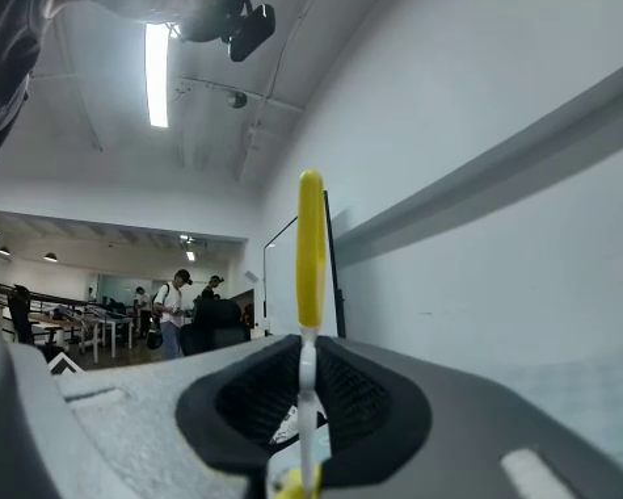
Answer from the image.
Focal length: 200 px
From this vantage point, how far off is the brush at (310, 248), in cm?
It's roughly 10.3 centimetres from the lens.

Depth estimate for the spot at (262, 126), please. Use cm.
That's 223.0 centimetres.

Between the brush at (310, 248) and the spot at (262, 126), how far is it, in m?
Around 2.714 metres.

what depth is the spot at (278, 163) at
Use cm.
Maybe 265.1 centimetres.

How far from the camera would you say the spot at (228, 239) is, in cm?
Maybe 317.4 centimetres.

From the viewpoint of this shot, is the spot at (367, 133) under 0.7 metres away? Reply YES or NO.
NO.

